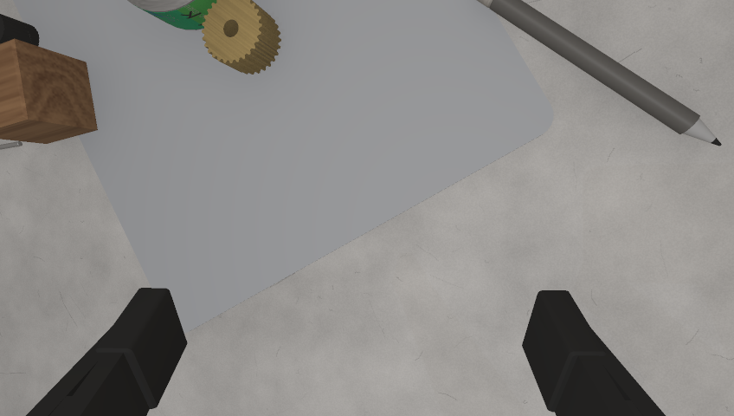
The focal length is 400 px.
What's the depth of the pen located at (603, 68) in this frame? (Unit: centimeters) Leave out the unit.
18.6
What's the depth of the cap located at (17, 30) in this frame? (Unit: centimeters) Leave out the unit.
27.2
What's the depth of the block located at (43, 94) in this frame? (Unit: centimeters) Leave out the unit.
24.3
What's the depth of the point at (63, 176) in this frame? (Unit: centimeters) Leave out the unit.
28.9
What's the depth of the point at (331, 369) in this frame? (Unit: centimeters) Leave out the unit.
24.1
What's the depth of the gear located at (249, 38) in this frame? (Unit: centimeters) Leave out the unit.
21.8
